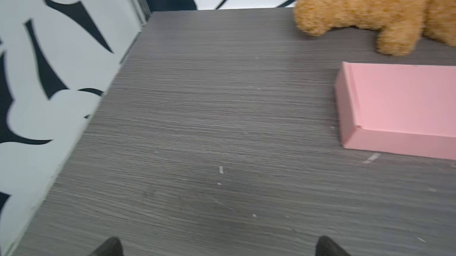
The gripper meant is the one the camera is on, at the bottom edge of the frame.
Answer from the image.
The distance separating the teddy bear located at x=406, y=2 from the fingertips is 43.6 centimetres.
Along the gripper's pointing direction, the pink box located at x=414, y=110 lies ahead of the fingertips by 15.1 centimetres.
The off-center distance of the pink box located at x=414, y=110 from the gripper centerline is 22.8 centimetres right.
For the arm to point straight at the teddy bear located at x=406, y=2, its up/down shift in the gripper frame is 12.3 centimetres up.
